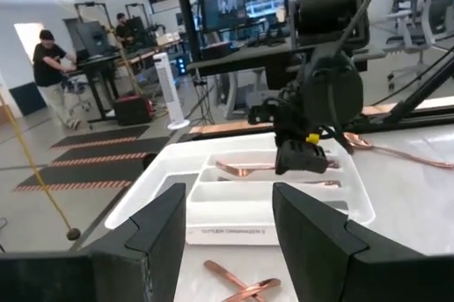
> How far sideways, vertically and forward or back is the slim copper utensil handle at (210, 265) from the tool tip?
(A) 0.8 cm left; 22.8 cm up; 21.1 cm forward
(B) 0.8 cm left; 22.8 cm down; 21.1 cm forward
(B)
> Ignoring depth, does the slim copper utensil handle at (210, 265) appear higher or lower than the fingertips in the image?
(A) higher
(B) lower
(B)
